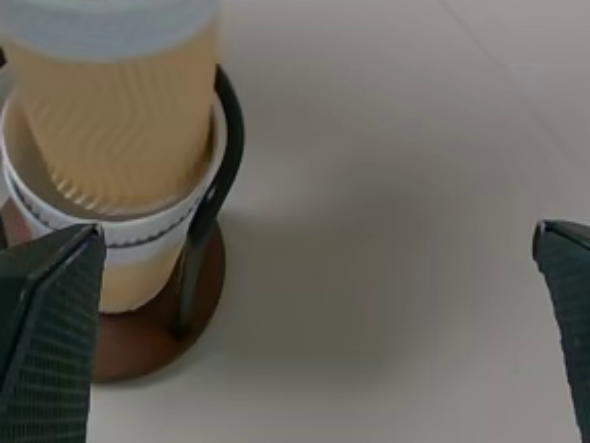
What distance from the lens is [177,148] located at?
239 mm

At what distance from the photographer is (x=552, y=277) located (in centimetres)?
10.6

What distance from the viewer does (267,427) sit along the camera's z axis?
343 millimetres

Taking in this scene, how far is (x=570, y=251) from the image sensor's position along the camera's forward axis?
99mm

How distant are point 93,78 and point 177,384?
17.3 cm

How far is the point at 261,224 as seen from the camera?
1.244ft

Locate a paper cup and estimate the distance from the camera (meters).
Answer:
[140,277], 0.296 meters

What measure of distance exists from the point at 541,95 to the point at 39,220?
0.294 metres

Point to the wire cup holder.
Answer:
(158, 331)

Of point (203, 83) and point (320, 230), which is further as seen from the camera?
point (320, 230)

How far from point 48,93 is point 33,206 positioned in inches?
2.04

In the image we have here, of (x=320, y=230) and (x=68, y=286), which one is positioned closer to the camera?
(x=68, y=286)

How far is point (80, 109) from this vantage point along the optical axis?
8.52 inches

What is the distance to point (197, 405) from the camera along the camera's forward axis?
1.120 feet

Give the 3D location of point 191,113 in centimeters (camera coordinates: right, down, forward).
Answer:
(-3.0, -3.1, 23.2)

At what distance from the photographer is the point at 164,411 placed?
337mm

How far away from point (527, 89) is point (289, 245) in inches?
6.60

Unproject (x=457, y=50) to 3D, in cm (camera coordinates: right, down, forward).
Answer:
(8.9, -9.5, 44.8)

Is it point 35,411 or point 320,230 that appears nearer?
point 35,411
